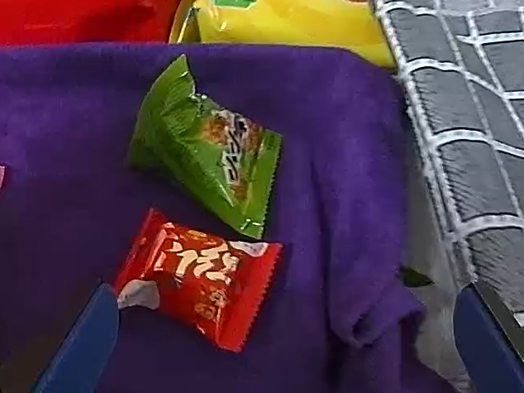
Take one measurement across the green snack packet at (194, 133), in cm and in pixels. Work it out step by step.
Actual size ≈ 7.7 cm
Opposite edges: (143, 101), (272, 182)
Apparent size = √((272 − 143)² + (182 − 101)²) = 152 px
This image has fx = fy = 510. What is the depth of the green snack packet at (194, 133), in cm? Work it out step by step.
Distance from the camera = focal length × actual size ÷ apparent size = 510 × 7.7 ÷ 152 = 25.8 cm
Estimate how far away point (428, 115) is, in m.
0.226
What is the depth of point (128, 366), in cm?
20.2
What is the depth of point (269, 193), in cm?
25.4
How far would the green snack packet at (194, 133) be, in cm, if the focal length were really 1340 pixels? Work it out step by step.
Distance from the camera = focal length × actual size ÷ apparent size = 1340 × 7.7 ÷ 152 = 67.9 cm
